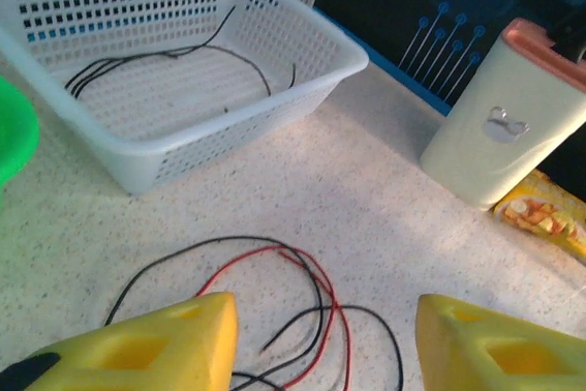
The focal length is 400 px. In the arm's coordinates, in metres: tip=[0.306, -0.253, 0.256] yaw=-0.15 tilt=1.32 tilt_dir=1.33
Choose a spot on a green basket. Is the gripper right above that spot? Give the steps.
Green basket: pixel (13, 121)
Going straight down, the gripper lands: below the image
Gap right in the image ≈ -0.182 m
Gap up in the image ≈ 0.179 m
Image right, in the arm's axes = (cos(yaw), sin(yaw)) = (cos(-0.15), sin(-0.15)) = (0.989, -0.149)
Image up, in the arm's axes = (-sin(yaw), cos(yaw)) = (0.149, 0.989)
Move = gap right × image right + gap up × image up = -0.182 × (0.989, -0.149) + 0.179 × (0.149, 0.989) = (-0.153, 0.204) m
Goal = tip + move = (0.306, -0.253) + (-0.153, 0.204) = (0.153, -0.049) m
Length of the move = √((-0.153)² + 0.204²) = 0.255 m
Lined up (within 0.02 m)? 0.255 ≥ 0.02, so no
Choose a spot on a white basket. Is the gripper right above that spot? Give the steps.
White basket: pixel (158, 117)
Going straight down, the gripper lands: below the image
Gap right in the image ≈ -0.121 m
Gap up in the image ≈ 0.323 m
Image right, in the arm's axes = (cos(yaw), sin(yaw)) = (cos(-0.15), sin(-0.15)) = (0.989, -0.149)
Image up, in the arm's axes = (-sin(yaw), cos(yaw)) = (0.149, 0.989)
Move = gap right × image right + gap up × image up = -0.121 × (0.989, -0.149) + 0.323 × (0.149, 0.989) = (-0.072, 0.337) m
Goal = tip + move = (0.306, -0.253) + (-0.072, 0.337) = (0.234, 0.084) m
Length of the move = √((-0.072)² + 0.337²) = 0.345 m
Lined up (within 0.02 m)? 0.345 ≥ 0.02, so no
